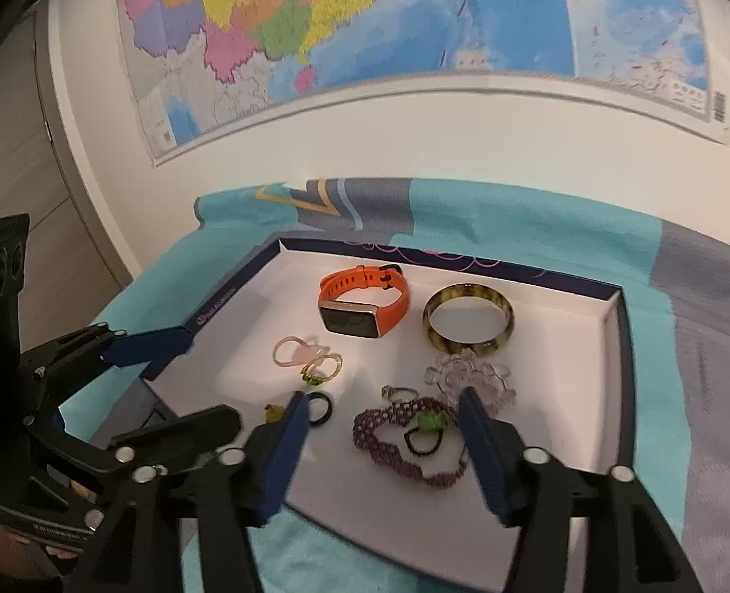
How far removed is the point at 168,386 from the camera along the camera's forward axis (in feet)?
0.658

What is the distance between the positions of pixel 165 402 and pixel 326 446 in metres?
0.111

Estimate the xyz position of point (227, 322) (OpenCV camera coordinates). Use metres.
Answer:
(-0.122, 0.022, 0.257)

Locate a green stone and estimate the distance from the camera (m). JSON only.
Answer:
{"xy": [322, 372], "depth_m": 0.197}

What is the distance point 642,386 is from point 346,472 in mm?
184

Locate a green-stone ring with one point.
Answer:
(429, 423)

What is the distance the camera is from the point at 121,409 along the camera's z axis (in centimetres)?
20.6

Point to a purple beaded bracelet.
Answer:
(396, 441)

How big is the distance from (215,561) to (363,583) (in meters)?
0.103

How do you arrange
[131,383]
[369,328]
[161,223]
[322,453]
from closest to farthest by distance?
[322,453] → [369,328] → [131,383] → [161,223]

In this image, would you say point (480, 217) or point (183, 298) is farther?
point (183, 298)

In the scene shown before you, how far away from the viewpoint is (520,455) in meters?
0.070

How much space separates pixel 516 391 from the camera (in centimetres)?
15.5

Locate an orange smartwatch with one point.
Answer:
(363, 300)

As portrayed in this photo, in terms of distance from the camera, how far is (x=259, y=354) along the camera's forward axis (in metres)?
0.222

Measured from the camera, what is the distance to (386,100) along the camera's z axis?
273 mm

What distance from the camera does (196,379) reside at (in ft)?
0.703

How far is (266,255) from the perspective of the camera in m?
0.290

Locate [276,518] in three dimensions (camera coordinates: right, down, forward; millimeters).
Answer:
(-48, 114, 128)

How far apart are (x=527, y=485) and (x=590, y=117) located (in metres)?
0.279

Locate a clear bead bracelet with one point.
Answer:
(473, 377)

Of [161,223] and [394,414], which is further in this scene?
[161,223]

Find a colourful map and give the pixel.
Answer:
[381,32]
